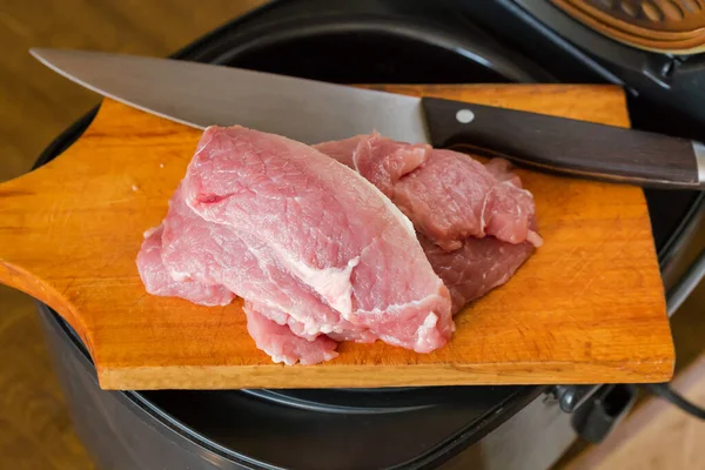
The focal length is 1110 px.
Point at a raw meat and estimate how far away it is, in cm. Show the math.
Position in the image: (338, 239)
Endpoints: (148, 239), (539, 239)
Size in the image = 539 - 148 = 391 px
True size ≈ 16.6 cm
Depth = focal length × true size / size in the image = 1110 × 16.6 / 391 = 47.1 cm
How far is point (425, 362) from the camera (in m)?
0.469
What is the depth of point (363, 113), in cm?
53.7
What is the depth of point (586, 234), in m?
0.509
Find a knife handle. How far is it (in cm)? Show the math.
Position in the image: (568, 145)
Endpoints: (427, 116), (704, 170)
Size in the image = √((704 - 427)² + (170 - 116)²) = 282 px
True size ≈ 13.3 cm
Depth = focal length × true size / size in the image = 1110 × 13.3 / 282 = 52.4 cm
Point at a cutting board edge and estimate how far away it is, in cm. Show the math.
Position in the image: (380, 376)
Endpoints: (98, 376), (671, 371)
Size in the image = √((671 - 98)² + (376 - 371)²) = 573 px
True size ≈ 24.4 cm
Depth = focal length × true size / size in the image = 1110 × 24.4 / 573 = 47.3 cm
